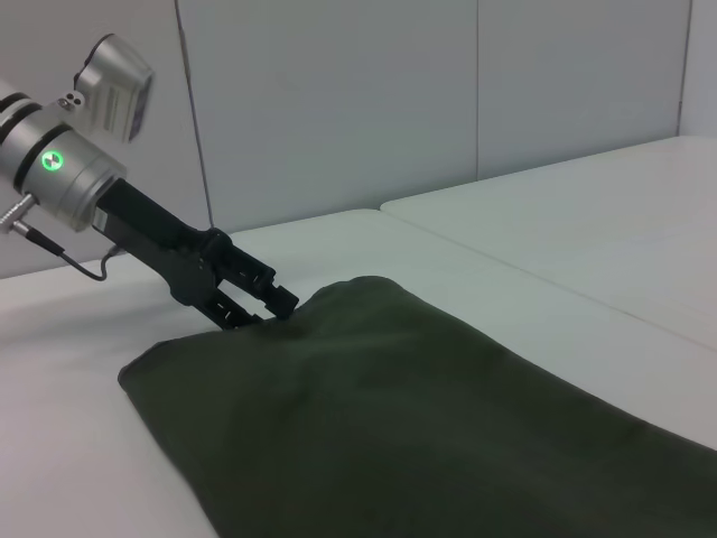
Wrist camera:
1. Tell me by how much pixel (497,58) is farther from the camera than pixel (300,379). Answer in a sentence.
Relative to pixel (300,379), pixel (497,58) is further back by 486 millimeters.
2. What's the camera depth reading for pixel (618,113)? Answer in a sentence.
Pixel (618,113) lies at roughly 1056 millimeters from the camera.
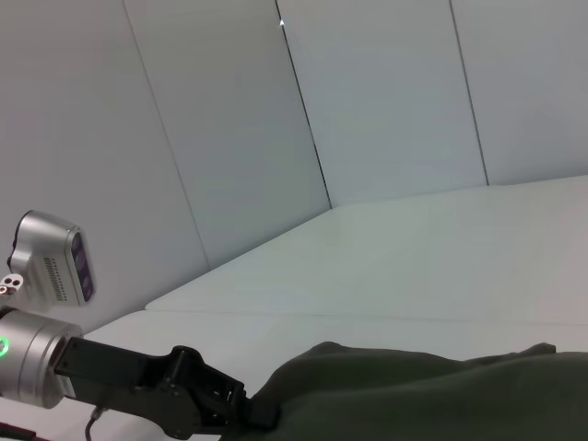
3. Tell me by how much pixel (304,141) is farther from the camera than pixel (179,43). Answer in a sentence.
Relative to pixel (179,43), pixel (304,141) is further back by 236 millimeters.
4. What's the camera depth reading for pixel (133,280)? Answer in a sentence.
Pixel (133,280) lies at roughly 986 millimeters from the camera.
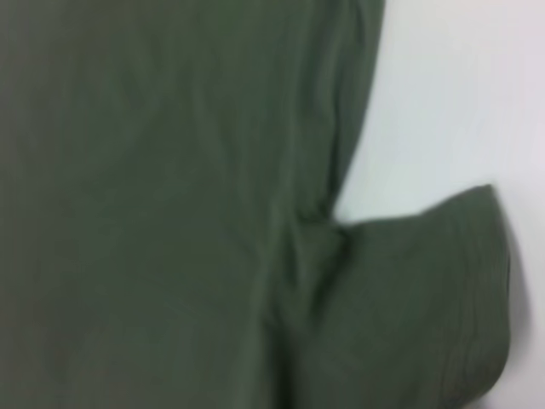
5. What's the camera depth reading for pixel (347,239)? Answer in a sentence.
Pixel (347,239) lies at roughly 266 millimeters from the camera.
